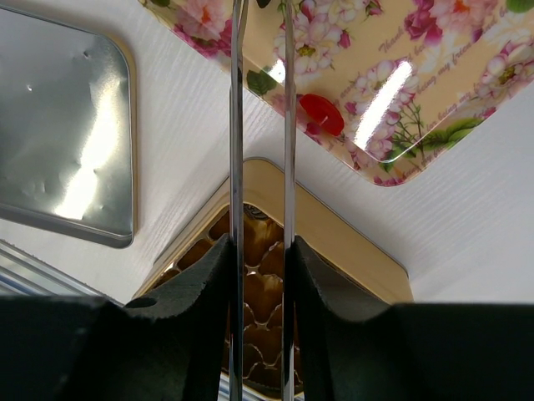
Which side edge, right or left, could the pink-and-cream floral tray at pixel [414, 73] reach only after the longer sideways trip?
Left
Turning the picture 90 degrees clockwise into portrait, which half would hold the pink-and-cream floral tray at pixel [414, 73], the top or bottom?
Bottom
